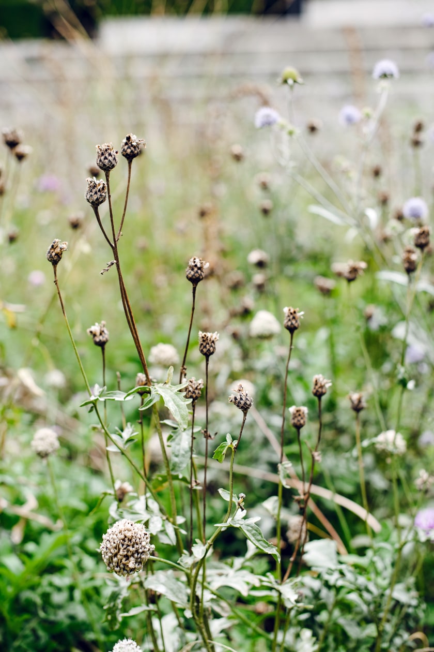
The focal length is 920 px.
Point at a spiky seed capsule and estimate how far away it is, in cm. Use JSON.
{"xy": [125, 548], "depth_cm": 44.0}
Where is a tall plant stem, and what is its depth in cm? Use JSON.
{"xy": [187, 342], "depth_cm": 48.6}
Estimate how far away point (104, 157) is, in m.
0.445
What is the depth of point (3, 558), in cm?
64.6
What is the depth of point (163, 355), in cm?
65.0
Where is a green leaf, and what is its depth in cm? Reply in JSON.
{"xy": [258, 538], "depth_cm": 44.0}
